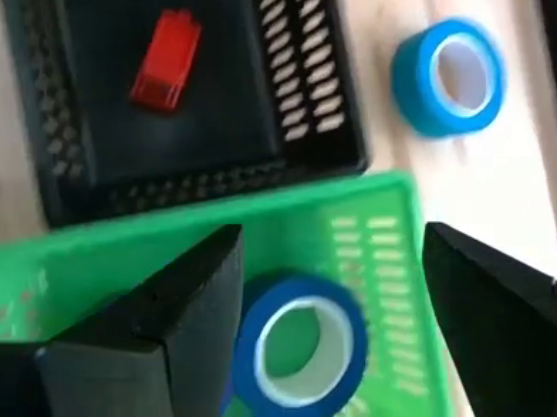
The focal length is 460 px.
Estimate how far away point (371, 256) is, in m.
0.200
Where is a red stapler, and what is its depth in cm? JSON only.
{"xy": [165, 60], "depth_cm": 17.7}
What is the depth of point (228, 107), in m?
0.208
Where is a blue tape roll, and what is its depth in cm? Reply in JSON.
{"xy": [296, 341], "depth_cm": 21.1}
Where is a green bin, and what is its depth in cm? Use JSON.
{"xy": [20, 282], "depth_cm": 15.2}
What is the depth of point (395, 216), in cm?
18.5
